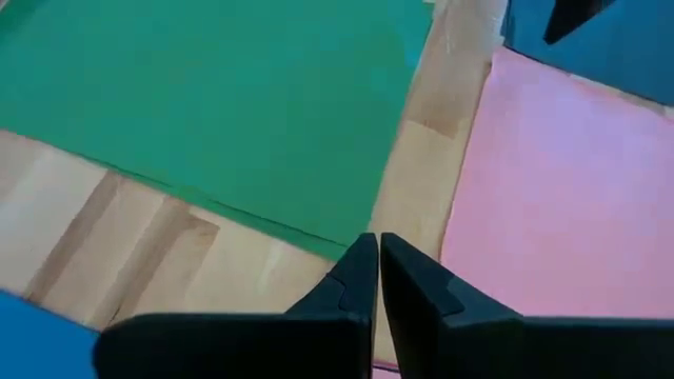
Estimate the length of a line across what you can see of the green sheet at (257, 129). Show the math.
Physical size ≈ 26.7 cm
Edges: (8, 129), (395, 129)
Size in the image = 395 − 8 = 387 px
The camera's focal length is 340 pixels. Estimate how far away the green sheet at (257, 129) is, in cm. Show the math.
Distance = focal length × physical size ÷ size in the image = 340 × 26.7 ÷ 387 = 23.5 cm
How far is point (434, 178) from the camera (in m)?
0.261
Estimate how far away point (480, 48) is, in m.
0.299
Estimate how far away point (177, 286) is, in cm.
21.6
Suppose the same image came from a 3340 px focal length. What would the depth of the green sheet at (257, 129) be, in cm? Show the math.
Distance = focal length × physical size ÷ size in the image = 3340 × 26.7 ÷ 387 = 230.4 cm
